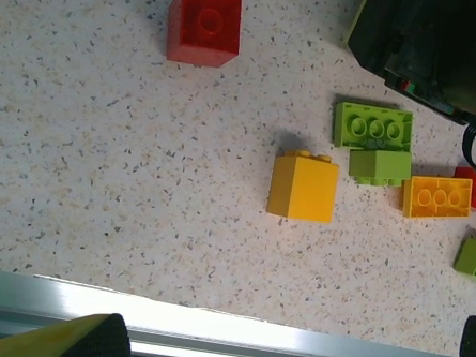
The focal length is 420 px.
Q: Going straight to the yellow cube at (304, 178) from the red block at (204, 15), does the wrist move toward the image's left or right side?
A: right
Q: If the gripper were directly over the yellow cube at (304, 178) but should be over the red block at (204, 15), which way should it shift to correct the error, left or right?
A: left
